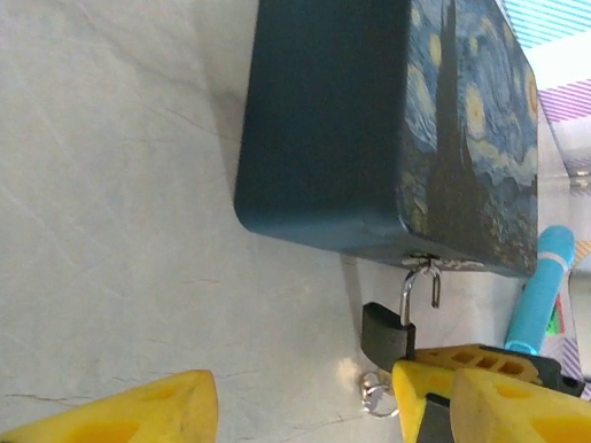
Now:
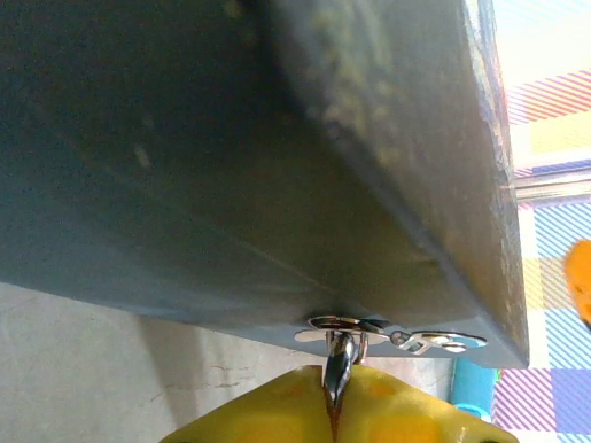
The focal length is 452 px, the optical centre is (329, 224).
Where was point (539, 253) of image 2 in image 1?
out of view
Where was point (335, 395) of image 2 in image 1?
on the gripper
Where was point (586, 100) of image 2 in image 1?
out of view
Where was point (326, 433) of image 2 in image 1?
on the gripper
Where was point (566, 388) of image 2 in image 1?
out of view
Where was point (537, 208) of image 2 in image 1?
out of view
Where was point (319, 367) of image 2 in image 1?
on the gripper
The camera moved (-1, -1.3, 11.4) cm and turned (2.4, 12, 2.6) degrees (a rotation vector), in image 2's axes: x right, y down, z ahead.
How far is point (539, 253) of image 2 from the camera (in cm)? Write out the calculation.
Match in image 1: out of view, so can't triangulate
Depth ≈ 74.4 cm
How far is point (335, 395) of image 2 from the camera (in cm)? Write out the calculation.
Match in image 1: it moves with the camera, so can't triangulate
Depth ≈ 7.7 cm
